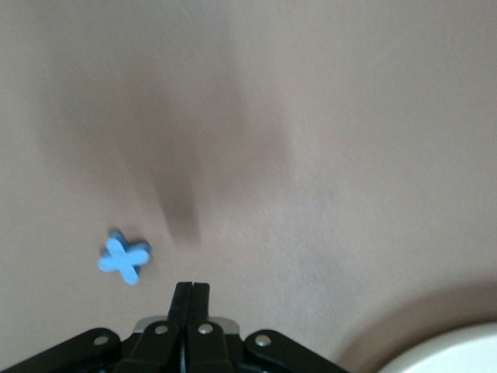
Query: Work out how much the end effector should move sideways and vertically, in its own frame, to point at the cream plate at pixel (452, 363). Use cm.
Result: Move the gripper 14.8 cm right and 4.4 cm down.
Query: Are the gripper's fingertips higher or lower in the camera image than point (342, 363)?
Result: In the camera image, the gripper's fingertips appear higher than point (342, 363).
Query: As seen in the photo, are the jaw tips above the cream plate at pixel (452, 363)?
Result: Yes.
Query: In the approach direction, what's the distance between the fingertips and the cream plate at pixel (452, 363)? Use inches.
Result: 1.2 in.
